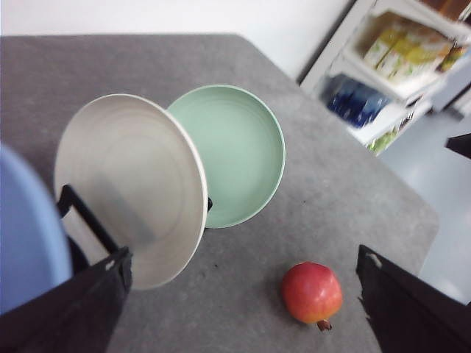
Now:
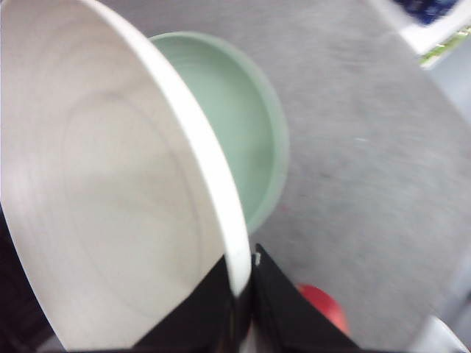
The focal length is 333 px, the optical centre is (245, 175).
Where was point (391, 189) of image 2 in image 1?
[353, 214]
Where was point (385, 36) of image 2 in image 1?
[328, 119]
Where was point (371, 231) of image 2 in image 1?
[344, 240]
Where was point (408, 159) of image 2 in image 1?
[361, 196]
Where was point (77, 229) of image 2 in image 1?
[179, 166]
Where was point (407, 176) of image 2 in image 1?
[363, 207]
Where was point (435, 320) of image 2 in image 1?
hidden
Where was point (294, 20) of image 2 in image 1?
[267, 106]
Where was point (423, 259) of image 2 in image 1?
hidden
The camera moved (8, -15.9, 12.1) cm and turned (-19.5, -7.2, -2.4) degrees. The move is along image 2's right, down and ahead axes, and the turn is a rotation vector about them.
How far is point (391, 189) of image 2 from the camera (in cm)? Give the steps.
Same point in image 1: (353, 214)
Lens distortion: small
Without the rotation = (353, 214) rotated by (19.5, 7.2, 2.4) degrees = (405, 104)
Shift in y = 104 - 189 = -85 px
Pixels from centre = 104 - 175 = -71 px
Depth = (focal length · move down - pixels from centre · move ahead) / shift = (333 · (-15.9) - (-71) · 12.1) / (-85) = (-5294.7 - (-859.1)) / (-85) = -4435.6 / (-85) = 52.2 cm
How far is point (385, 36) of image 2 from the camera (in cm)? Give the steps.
Same point in image 1: (328, 119)
Lens distortion: small
Without the rotation = (328, 119) rotated by (19.5, 7.2, 2.4) degrees = (394, -10)
Shift in y = -10 - 36 = -46 px
Pixels from centre = -10 - 175 = -185 px
Depth = (focal length · move down - pixels from centre · move ahead) / shift = (333 · (-15.9) - (-185) · 12.1) / (-46) = (-5294.7 - (-2238.5)) / (-46) = -3056.2 / (-46) = 66.4 cm
